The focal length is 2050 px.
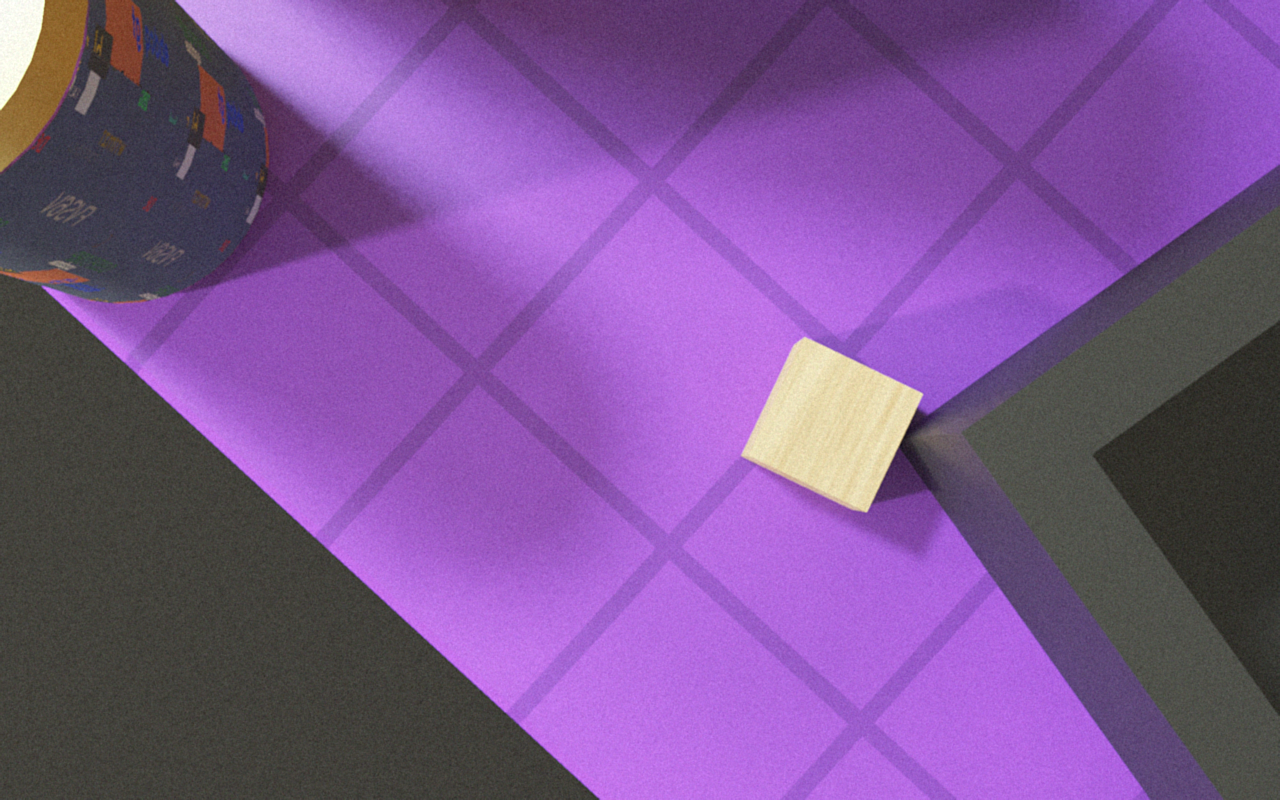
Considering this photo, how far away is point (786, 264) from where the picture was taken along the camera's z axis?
1.229ft

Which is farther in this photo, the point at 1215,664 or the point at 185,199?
the point at 185,199

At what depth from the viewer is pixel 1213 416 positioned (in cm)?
37.1

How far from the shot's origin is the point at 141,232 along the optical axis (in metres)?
0.312

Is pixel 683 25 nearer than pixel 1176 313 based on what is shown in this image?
No

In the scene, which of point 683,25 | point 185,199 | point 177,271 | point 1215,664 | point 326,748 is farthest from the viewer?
point 326,748

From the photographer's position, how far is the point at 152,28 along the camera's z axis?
0.915ft

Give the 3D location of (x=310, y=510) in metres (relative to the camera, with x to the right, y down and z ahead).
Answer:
(-0.060, 0.020, 0.372)

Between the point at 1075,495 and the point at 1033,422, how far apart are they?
0.012 m

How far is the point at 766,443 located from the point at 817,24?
0.081m

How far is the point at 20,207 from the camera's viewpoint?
10.30 inches

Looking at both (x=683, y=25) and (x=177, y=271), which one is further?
(x=683, y=25)

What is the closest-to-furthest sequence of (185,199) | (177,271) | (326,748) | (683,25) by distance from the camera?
(185,199), (177,271), (683,25), (326,748)

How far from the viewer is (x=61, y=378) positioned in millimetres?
1143

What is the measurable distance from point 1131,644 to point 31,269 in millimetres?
172

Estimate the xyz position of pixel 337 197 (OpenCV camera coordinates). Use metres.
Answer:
(-0.055, -0.037, 0.374)

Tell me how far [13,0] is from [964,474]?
0.526ft

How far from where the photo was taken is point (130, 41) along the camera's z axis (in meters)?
0.265

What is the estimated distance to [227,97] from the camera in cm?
33.2

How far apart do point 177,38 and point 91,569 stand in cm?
88.8

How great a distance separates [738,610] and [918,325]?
6.2 centimetres

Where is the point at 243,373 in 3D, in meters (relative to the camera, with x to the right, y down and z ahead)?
(-0.072, -0.005, 0.373)

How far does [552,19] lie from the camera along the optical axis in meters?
0.376
